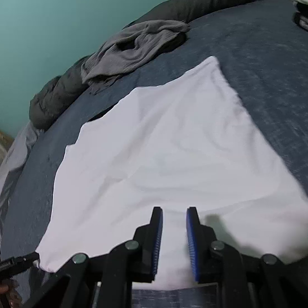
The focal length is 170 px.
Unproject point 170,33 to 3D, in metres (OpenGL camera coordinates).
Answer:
(0.052, 0.506, -0.589)

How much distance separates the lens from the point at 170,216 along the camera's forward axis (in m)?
0.159

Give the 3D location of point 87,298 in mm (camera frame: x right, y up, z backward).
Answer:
(-30, -57, -48)

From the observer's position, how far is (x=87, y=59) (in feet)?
2.684

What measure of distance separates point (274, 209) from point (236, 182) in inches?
1.89

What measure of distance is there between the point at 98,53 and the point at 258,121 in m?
0.856

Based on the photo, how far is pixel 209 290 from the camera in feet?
0.346

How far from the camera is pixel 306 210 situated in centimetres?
9.1

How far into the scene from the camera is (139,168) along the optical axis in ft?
0.820

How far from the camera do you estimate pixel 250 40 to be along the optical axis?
1.017 feet

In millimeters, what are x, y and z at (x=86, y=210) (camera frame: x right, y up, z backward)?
(-120, -94, -273)

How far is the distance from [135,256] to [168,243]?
0.078 m

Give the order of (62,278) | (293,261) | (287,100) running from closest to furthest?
(62,278)
(293,261)
(287,100)

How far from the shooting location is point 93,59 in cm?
78.2

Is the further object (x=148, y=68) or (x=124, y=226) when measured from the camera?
(x=148, y=68)

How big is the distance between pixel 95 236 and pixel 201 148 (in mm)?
194

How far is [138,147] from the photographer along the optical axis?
28.2cm

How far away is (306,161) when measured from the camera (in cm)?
11.5

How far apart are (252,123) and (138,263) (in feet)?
0.623

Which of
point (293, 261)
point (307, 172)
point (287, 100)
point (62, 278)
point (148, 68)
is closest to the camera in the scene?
point (62, 278)

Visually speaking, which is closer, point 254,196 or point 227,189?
point 254,196

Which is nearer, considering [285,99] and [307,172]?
[307,172]

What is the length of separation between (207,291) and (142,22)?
0.982 metres
